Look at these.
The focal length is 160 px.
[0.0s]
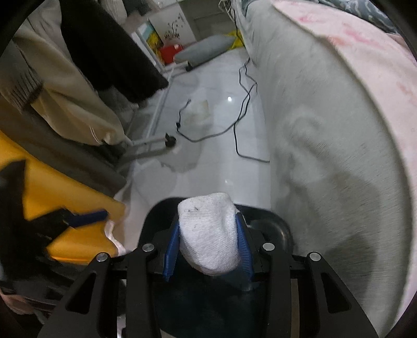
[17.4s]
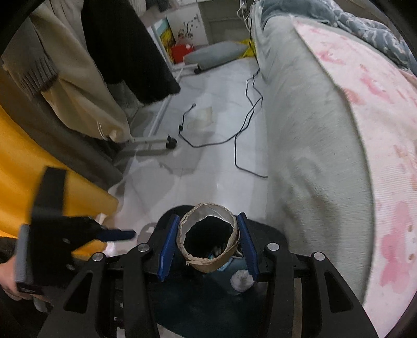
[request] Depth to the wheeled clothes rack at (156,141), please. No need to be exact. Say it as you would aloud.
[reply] Sixty-five centimetres
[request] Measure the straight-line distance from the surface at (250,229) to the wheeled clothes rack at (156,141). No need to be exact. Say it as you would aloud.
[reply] Sixty-four centimetres
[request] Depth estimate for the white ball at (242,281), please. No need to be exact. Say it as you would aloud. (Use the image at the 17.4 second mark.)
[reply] Thirty-seven centimetres
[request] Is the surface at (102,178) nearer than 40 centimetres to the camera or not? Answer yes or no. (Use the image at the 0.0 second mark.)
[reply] No
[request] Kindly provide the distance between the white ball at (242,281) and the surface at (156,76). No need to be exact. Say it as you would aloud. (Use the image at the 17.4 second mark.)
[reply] Sixty centimetres
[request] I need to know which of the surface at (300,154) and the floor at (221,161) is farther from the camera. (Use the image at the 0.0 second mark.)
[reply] The floor at (221,161)
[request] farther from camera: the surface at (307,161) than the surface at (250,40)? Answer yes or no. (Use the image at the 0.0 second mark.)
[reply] No
